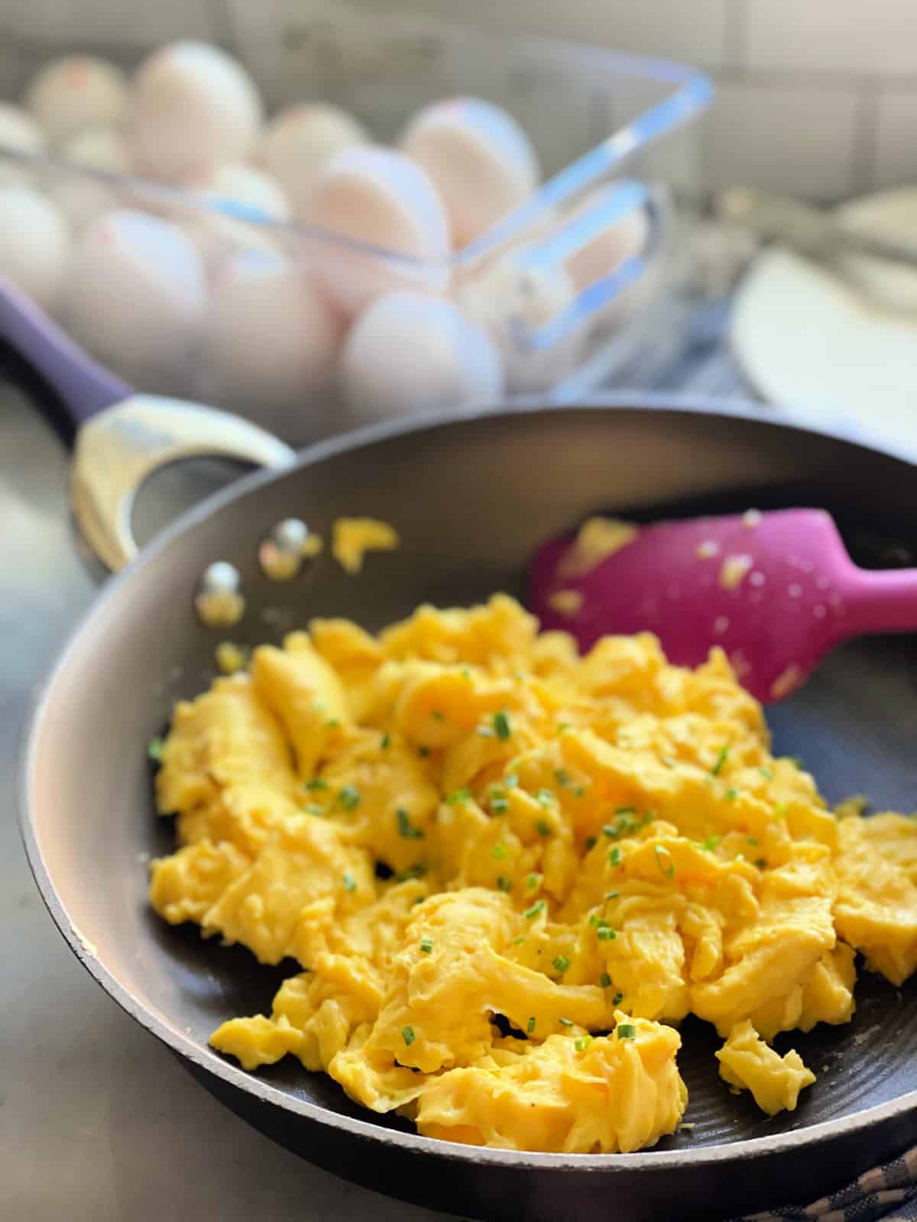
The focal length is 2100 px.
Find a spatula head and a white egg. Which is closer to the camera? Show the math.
Spatula head: pixel (707, 590), depth: about 55.5 cm
White egg: pixel (268, 344), depth: about 63.7 cm
Comparison: 55.5 < 63.7
Closer to the camera: spatula head
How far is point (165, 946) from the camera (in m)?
0.497
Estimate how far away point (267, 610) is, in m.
0.580
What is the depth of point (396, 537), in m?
0.594
